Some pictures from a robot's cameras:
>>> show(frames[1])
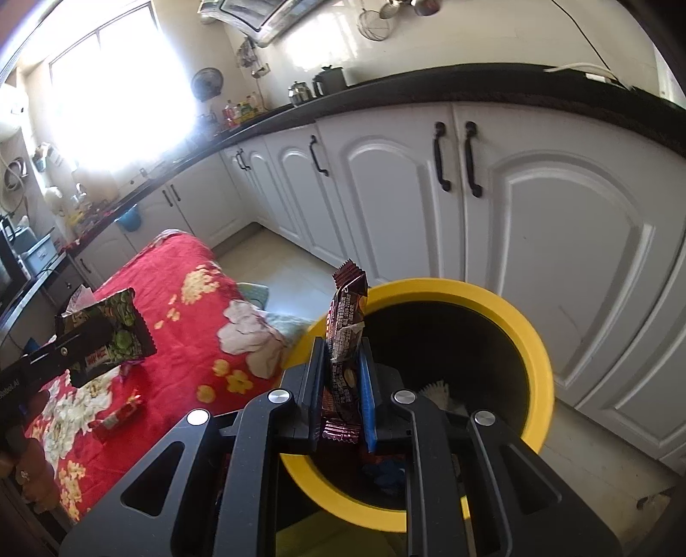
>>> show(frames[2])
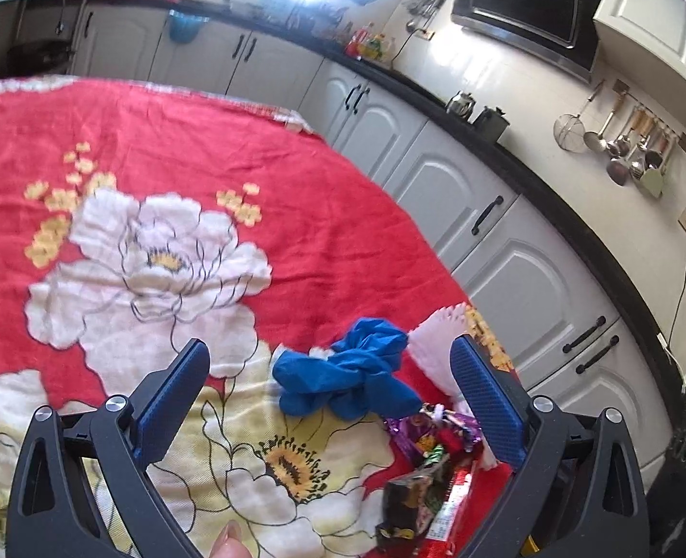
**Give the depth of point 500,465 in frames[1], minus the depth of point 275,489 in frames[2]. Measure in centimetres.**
-7.1 centimeters.

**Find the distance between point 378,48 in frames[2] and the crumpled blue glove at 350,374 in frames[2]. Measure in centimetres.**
199.5 centimeters.

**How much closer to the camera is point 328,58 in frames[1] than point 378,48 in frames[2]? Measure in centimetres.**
44.2 centimeters.

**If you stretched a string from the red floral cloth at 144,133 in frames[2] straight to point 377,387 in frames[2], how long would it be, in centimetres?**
33.1 centimeters.

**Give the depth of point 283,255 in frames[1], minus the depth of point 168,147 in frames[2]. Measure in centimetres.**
122.3 centimeters.

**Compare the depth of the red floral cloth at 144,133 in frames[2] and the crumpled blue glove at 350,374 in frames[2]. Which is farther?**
The red floral cloth.

